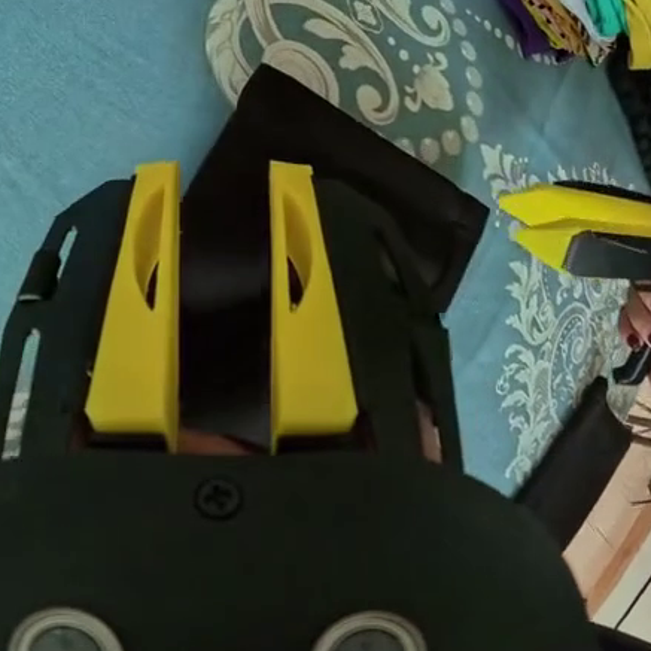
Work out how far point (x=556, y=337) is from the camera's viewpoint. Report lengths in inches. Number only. 26.8
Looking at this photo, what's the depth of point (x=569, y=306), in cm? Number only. 68.3
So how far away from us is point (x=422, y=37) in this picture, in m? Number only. 0.414
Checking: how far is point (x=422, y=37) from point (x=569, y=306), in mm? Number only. 504
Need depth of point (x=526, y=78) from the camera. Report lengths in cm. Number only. 51.7
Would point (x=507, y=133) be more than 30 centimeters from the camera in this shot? yes
